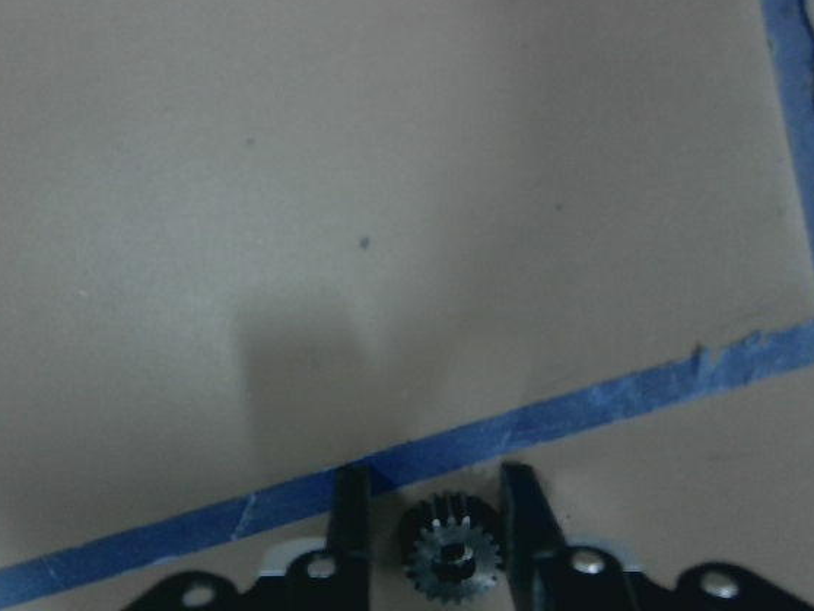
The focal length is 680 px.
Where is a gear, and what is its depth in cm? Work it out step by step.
Location: (451, 551)
Endpoints: (402, 552), (498, 544)
Size in pixels = √((498 − 402)² + (552 − 544)²) = 96 px
Physical size ≈ 2.1 cm
Depth = focal length × physical size / size in pixels = 680 × 2.1 / 96 = 14.9 cm
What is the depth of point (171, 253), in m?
0.144
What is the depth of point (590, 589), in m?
0.105
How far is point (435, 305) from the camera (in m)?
0.146
